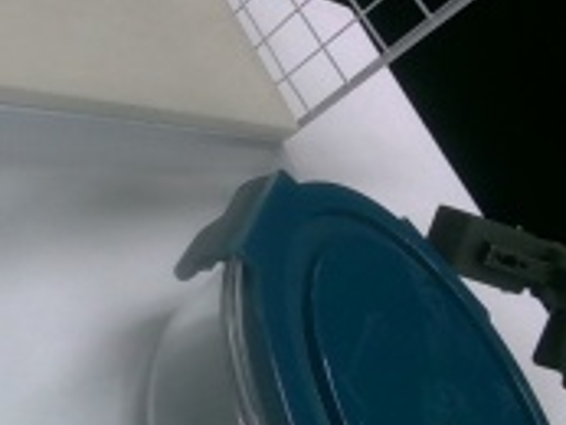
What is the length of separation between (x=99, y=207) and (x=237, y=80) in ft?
0.451

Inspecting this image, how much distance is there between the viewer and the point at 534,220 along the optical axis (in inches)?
49.82

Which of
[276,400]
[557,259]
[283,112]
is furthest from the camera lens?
[283,112]

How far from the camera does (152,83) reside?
0.296m

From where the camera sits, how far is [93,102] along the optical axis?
0.849 feet

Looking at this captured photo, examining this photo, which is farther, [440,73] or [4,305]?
[440,73]

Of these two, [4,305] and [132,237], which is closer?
[4,305]

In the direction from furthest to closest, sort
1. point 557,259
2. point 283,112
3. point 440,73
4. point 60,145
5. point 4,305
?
point 440,73, point 283,112, point 557,259, point 60,145, point 4,305

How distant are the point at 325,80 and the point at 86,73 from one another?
25.3 cm

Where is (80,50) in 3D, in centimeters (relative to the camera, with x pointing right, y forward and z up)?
(-7.9, 26.8, 6.3)

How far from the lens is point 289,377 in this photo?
0.174 metres

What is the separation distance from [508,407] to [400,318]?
2.14 inches

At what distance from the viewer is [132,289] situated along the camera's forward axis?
0.780ft

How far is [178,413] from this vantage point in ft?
0.654

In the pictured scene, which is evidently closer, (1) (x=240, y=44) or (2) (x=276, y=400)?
(2) (x=276, y=400)

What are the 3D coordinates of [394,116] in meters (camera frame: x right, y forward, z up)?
(0.084, 0.575, 0.076)

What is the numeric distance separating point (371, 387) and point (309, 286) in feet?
0.106

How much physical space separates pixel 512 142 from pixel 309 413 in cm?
116.7

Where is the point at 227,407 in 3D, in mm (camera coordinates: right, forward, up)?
(-15, 183, -50)

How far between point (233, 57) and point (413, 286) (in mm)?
176

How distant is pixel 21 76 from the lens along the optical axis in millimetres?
232

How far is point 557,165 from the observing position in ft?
4.057

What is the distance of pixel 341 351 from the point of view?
0.657ft
